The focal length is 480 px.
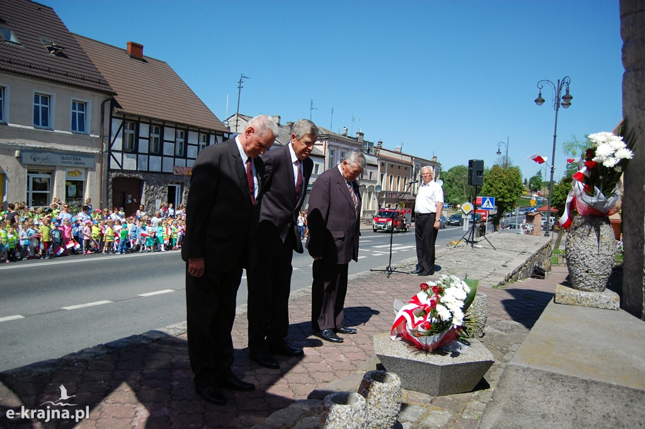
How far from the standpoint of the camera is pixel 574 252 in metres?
4.27

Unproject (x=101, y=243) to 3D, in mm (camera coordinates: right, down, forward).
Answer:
(-7082, 929, 15406)

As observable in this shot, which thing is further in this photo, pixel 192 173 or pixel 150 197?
pixel 150 197

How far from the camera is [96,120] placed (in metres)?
22.9

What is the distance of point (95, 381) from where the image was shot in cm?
352

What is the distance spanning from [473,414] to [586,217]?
85.6 inches

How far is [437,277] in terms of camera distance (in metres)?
8.88

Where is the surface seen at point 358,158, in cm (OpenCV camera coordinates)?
(38, -60, 512)

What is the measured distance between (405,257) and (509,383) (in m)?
13.6

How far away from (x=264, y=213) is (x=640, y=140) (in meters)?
3.25

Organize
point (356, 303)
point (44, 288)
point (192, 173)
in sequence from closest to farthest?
point (192, 173)
point (356, 303)
point (44, 288)

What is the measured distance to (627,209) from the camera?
14.0 feet

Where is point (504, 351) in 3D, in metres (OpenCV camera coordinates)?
(1.76, 1.32, 4.64)

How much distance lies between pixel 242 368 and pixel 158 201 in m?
24.1

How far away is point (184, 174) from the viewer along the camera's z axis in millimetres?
27891

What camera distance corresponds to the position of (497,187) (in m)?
53.7

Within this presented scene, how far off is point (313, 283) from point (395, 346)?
1455 millimetres

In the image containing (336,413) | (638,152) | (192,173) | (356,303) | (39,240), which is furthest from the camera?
(39,240)

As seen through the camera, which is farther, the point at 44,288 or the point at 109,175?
the point at 109,175

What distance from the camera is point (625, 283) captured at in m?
4.21

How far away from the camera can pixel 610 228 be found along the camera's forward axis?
4227mm

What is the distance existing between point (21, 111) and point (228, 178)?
67.3 feet
